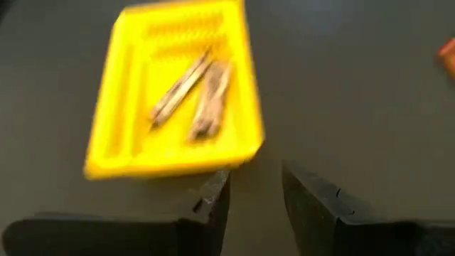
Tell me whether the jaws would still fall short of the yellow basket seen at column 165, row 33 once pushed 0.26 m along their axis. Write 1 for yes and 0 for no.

0

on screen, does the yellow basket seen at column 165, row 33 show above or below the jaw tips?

above

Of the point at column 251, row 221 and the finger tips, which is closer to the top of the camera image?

the finger tips

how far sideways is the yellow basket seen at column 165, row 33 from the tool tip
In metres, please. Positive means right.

-0.073

